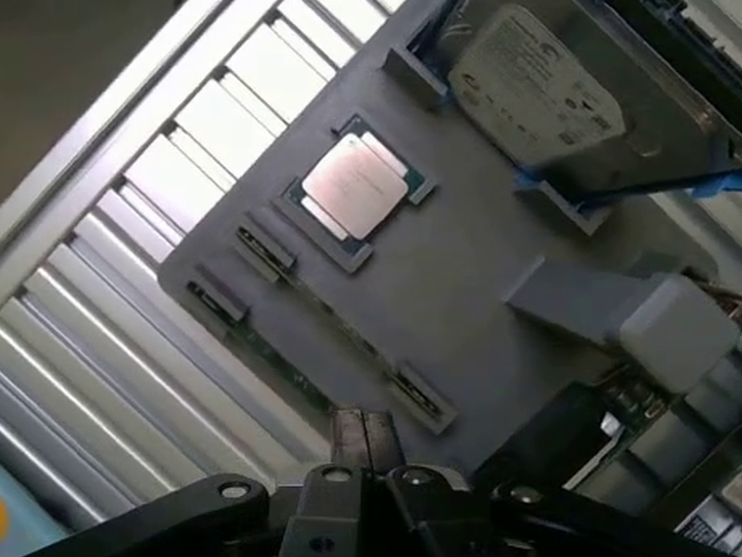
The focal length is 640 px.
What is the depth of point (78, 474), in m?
0.34
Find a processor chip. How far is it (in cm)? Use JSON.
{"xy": [358, 182], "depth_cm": 31.4}
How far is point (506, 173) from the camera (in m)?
0.33
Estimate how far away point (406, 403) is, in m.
0.31
